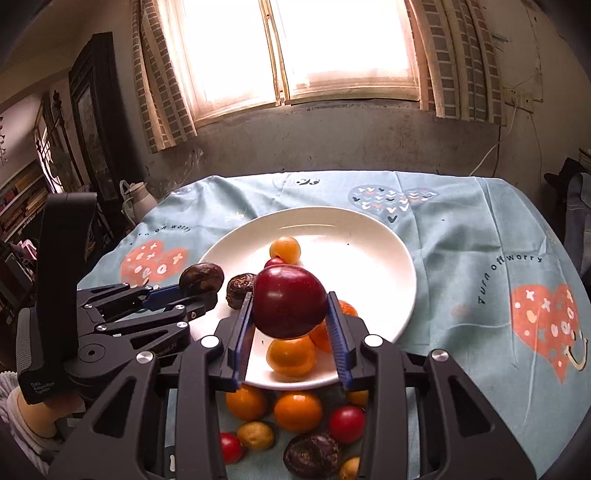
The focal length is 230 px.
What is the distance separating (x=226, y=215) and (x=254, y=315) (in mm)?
349

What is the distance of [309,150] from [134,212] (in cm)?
84.9

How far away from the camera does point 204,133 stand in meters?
1.018

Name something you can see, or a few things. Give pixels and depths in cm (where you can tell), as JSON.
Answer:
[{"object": "dark red plum", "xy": [288, 301], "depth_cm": 10.4}, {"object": "blue tablecloth", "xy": [480, 240], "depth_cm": 23.5}, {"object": "dark wrinkled fruit", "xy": [312, 454]}, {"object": "white jug", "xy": [139, 201], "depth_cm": 83.0}]

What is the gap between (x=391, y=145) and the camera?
2.674ft

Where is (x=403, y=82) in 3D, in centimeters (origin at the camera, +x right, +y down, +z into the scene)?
(42.2, -60.6, 63.3)

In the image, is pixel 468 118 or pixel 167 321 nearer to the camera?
pixel 167 321

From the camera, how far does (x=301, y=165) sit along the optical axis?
3.293 feet

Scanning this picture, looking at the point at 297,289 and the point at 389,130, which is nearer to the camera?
the point at 297,289

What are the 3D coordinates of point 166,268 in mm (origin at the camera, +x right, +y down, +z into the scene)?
(-199, 43, 316)

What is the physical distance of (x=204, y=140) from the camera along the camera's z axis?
1045 mm

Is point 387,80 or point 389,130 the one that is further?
point 389,130

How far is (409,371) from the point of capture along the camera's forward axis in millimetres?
62

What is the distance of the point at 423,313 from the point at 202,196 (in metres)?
0.529

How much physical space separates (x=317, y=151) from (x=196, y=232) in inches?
28.74

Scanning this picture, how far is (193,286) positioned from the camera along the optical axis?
17.9cm

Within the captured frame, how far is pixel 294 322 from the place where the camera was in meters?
0.104

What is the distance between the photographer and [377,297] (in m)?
0.221
